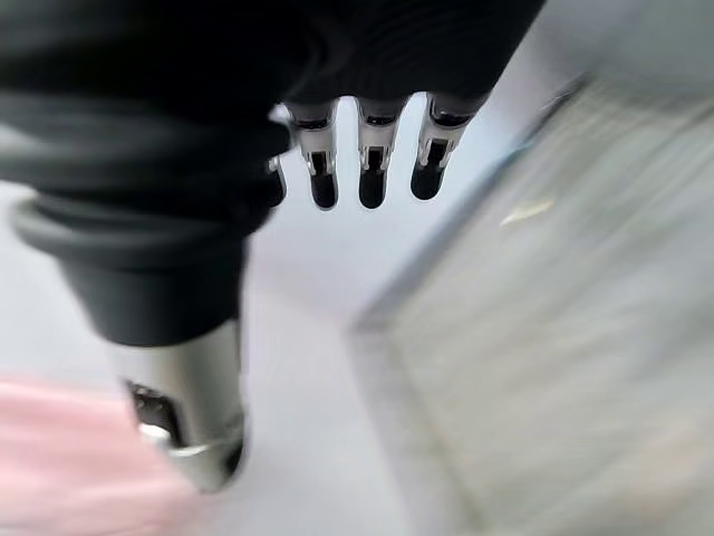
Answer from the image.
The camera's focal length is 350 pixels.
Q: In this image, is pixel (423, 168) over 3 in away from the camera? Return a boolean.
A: true
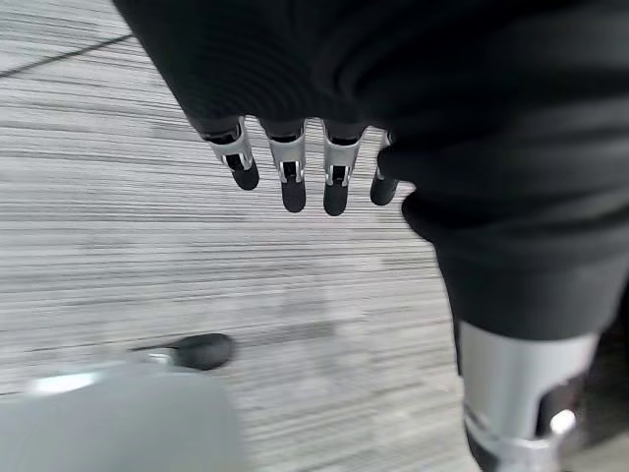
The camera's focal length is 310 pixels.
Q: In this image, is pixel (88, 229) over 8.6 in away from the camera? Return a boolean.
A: true
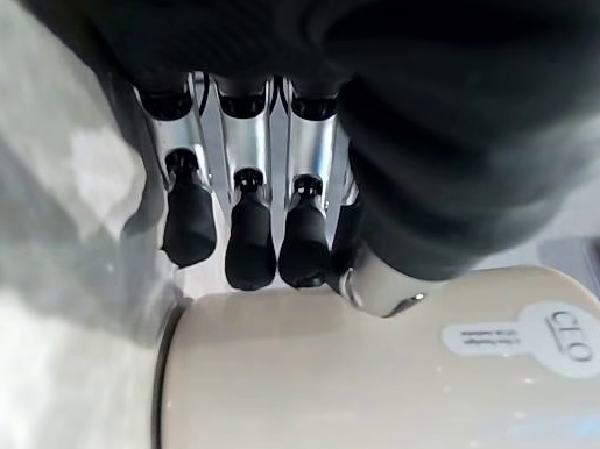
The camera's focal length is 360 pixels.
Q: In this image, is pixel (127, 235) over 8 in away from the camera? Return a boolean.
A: false
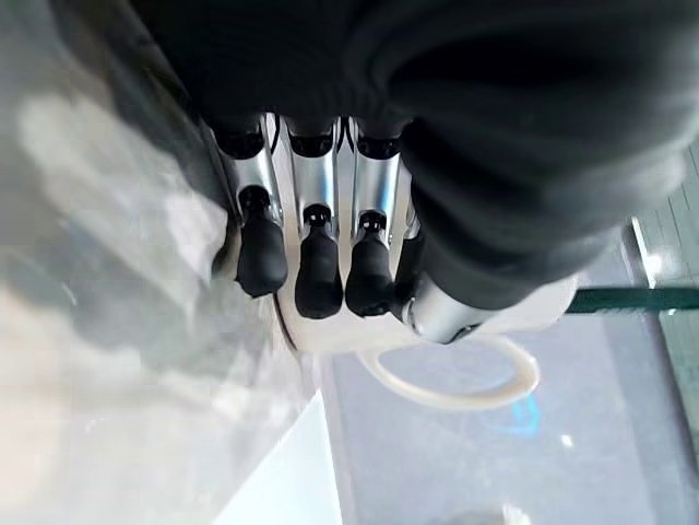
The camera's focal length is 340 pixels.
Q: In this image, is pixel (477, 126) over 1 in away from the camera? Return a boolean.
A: true
